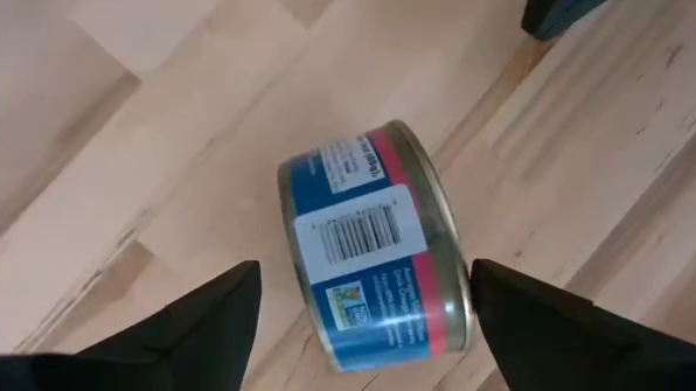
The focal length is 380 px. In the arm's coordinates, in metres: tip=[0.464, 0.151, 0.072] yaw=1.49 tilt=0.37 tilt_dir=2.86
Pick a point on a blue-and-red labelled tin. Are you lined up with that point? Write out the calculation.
Blue-and-red labelled tin: pixel (368, 217)
Spot straight below the gripper: (372, 274)
Offset right in the image ~ -0.002 m
Offset up in the image ~ 0.017 m
Image right, in the arm's axes = (cos(yaw), sin(yaw)) = (cos(1.49), sin(1.49)) = (0.081, 0.997)
Image up, in the arm's axes = (-sin(yaw), cos(yaw)) = (-0.997, 0.081)
Move = offset right * image right + offset up * image up = -0.002 * (0.081, 0.997) + 0.017 * (-0.997, 0.081) = (-0.017, -0.001) m
Goal = tip + move = (0.464, 0.151) + (-0.017, -0.001) = (0.447, 0.150) m
Length of the move = sqrt((-0.017)**2 + (-0.001)**2) = 0.017 m
Lined up (within 0.02 m)? 0.017 < 0.02, so yes
